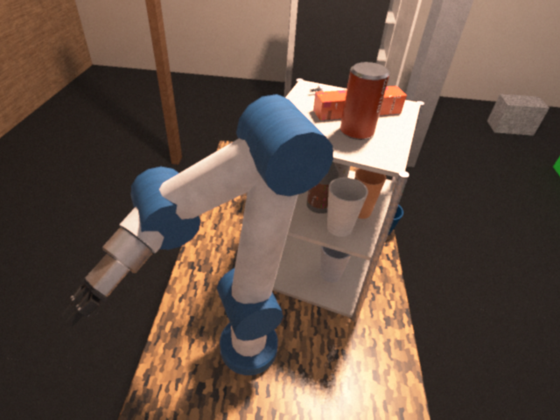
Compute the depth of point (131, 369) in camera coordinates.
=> 64.7 inches.
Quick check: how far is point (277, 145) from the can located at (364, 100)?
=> 10.8 inches.
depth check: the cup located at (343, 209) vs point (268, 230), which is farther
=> The cup located at (343, 209).
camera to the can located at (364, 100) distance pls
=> 26.4 inches.
